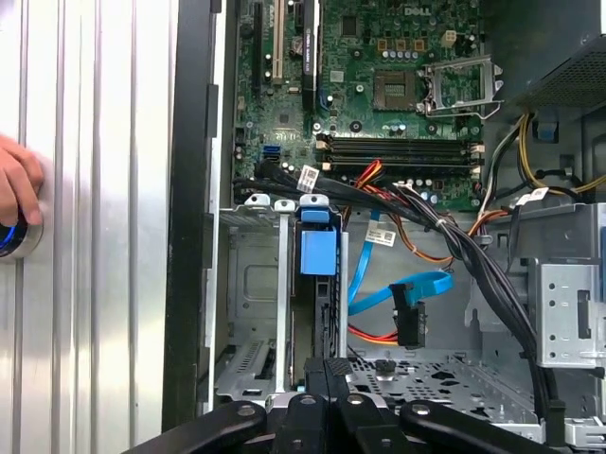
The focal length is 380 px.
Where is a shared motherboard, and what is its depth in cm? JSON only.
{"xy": [339, 76], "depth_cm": 37.6}
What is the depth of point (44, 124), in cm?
39.2
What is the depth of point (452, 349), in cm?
37.6
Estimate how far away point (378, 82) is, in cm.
37.3
